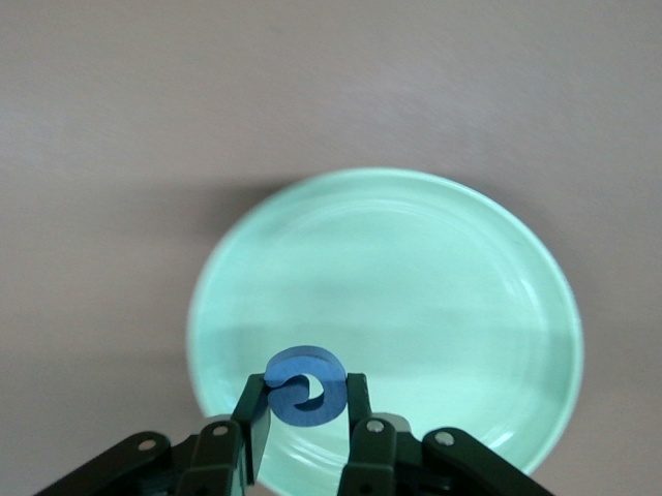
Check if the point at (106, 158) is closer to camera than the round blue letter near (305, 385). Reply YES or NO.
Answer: NO
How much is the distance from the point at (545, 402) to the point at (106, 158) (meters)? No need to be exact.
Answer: I get 0.27 m.
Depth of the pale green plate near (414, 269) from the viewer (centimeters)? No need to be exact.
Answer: Approximately 21 cm.
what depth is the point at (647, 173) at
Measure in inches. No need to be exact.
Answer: Maybe 8 in.
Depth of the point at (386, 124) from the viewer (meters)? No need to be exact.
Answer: Its depth is about 0.20 m.
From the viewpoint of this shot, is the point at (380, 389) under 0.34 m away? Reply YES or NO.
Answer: YES
